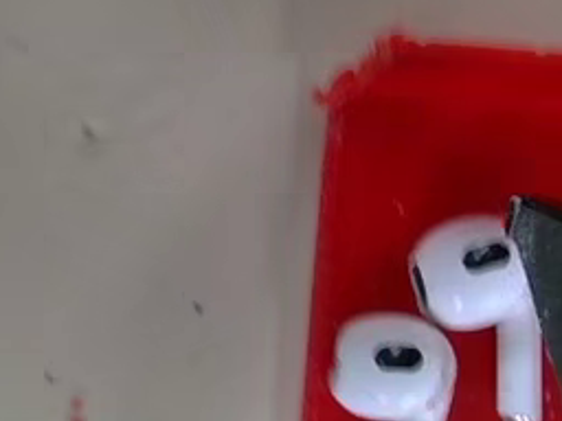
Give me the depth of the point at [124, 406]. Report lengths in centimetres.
Around 15.5 cm.

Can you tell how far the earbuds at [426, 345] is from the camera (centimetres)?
Roughly 14.4 cm from the viewpoint.

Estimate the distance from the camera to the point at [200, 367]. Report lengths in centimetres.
Somewhere near 15.6 cm.

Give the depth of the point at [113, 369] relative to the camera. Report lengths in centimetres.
It's roughly 15.4 cm from the lens.

